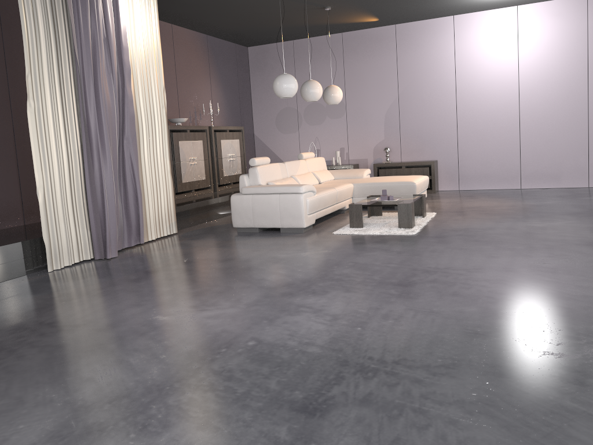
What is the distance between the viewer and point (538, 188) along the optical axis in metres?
8.56

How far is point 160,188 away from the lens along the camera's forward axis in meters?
5.96

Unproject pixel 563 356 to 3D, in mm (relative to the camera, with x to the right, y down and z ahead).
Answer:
(1153, 689, 2217)

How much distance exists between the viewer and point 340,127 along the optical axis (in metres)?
9.77

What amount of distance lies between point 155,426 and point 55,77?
3778 millimetres

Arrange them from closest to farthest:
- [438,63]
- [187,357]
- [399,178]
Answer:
[187,357] → [399,178] → [438,63]

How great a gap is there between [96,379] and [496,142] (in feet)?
26.0

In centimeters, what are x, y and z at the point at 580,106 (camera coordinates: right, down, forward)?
(452, -144, 817)

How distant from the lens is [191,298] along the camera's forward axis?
3453 mm

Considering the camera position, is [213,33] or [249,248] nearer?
[249,248]

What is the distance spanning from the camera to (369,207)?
645 cm

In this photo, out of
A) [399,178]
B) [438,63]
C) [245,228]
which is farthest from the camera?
[438,63]

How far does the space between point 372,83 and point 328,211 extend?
393 centimetres

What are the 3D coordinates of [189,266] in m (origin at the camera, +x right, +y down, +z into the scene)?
(-0.92, 0.60, 4.44)

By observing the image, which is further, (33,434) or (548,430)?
(33,434)

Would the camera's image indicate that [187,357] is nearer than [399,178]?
Yes

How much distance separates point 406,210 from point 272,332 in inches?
123

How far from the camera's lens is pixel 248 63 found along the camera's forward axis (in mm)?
10360

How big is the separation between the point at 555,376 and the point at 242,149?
7.65m

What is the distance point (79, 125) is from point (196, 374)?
3.42 metres

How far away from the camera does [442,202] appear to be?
7.58m

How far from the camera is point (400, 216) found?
5.54 metres

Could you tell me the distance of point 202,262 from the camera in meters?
4.56
